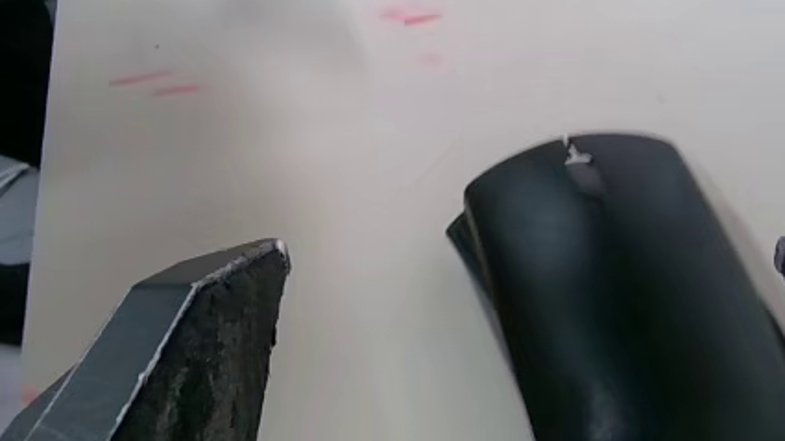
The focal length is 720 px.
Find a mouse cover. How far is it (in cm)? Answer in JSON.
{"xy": [641, 397], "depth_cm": 14.5}
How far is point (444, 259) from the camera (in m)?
0.196
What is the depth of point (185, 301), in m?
0.070
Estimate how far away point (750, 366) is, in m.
0.149
